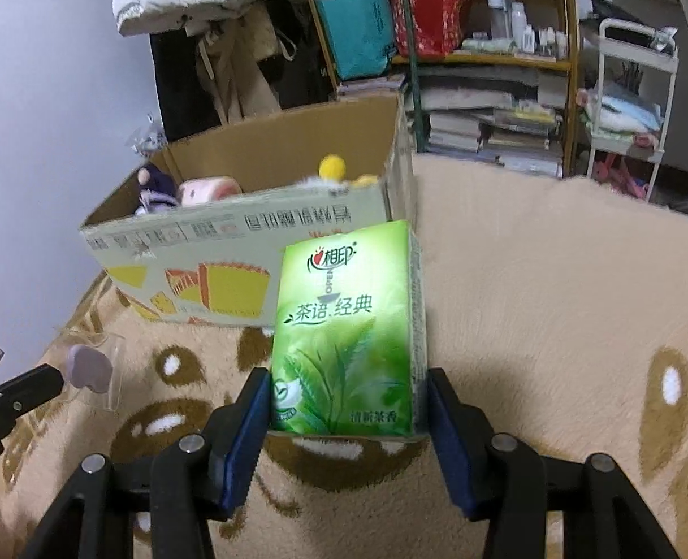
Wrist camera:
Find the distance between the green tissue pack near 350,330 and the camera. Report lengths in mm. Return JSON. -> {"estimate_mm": 112}
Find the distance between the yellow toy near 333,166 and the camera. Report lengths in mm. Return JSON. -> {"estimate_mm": 206}
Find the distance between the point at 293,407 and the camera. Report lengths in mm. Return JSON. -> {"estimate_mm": 107}
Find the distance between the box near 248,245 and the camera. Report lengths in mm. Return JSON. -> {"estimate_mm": 189}
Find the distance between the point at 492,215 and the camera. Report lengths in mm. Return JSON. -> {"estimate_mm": 293}
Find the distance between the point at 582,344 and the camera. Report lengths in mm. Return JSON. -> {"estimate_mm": 190}
